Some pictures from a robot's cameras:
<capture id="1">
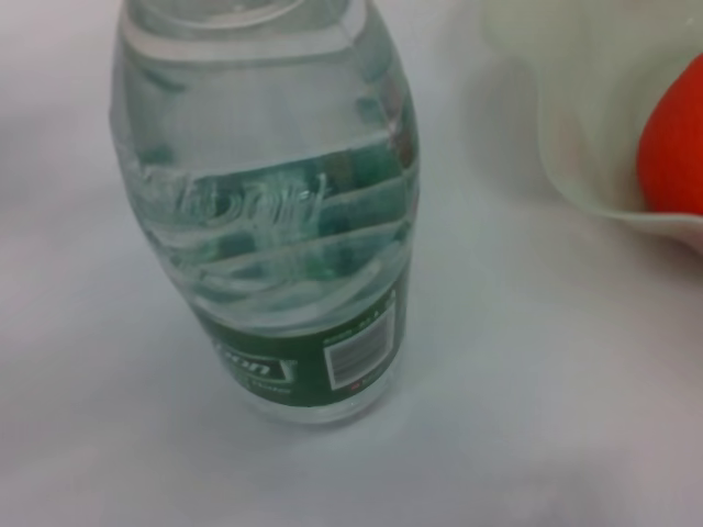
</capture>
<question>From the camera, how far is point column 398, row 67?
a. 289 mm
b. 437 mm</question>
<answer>a</answer>
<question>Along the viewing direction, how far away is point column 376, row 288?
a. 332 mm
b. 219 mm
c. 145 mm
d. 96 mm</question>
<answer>c</answer>
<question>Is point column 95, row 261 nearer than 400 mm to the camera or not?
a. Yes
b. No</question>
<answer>a</answer>
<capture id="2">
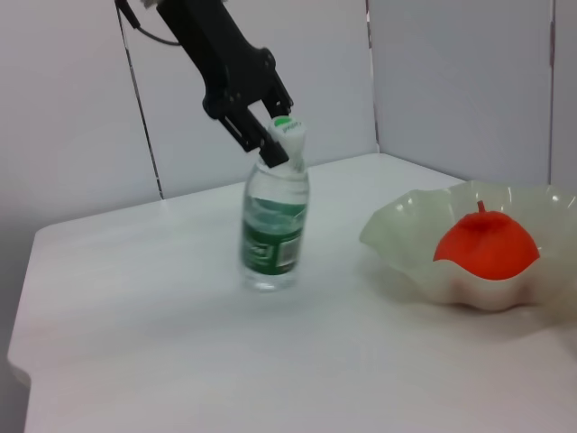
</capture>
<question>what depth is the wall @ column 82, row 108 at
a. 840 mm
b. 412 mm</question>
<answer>a</answer>
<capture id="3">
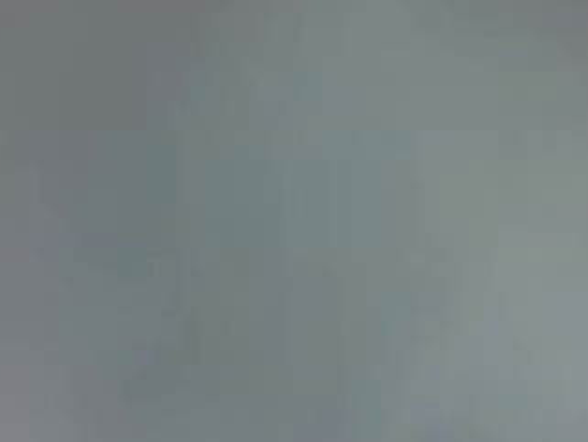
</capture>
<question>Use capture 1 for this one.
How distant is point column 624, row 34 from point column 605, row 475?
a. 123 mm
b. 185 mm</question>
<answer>b</answer>
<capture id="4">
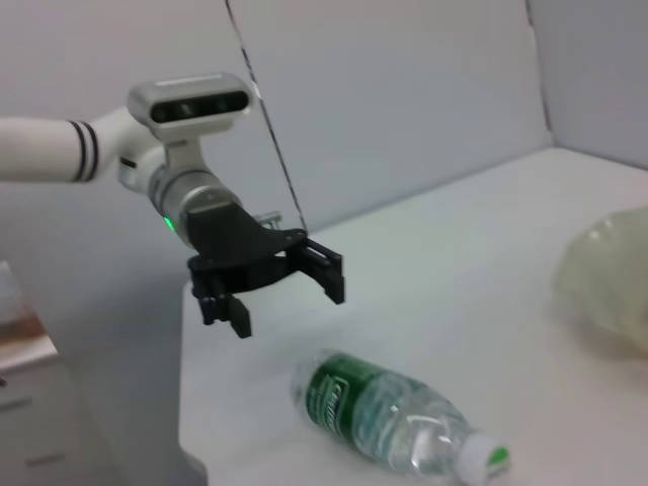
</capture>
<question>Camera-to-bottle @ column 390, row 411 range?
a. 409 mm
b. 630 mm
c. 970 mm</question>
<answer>a</answer>
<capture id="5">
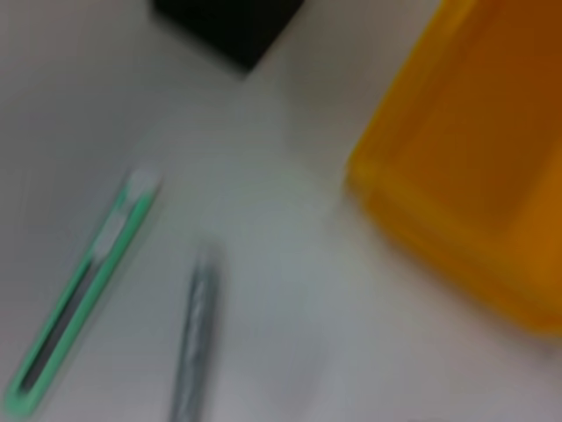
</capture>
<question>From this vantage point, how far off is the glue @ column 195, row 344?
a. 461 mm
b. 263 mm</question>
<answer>b</answer>
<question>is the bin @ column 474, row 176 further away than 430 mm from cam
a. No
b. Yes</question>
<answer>a</answer>
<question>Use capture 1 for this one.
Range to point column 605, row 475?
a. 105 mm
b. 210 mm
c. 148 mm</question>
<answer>b</answer>
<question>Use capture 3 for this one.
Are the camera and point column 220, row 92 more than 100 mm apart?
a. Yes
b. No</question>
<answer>a</answer>
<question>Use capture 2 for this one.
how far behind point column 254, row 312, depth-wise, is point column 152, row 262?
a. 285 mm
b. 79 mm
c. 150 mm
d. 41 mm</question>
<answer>c</answer>
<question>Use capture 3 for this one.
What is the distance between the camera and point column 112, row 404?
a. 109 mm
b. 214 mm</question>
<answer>b</answer>
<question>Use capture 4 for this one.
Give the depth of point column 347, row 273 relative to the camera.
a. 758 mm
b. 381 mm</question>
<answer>a</answer>
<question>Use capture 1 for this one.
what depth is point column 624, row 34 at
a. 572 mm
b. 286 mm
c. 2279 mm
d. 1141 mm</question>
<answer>b</answer>
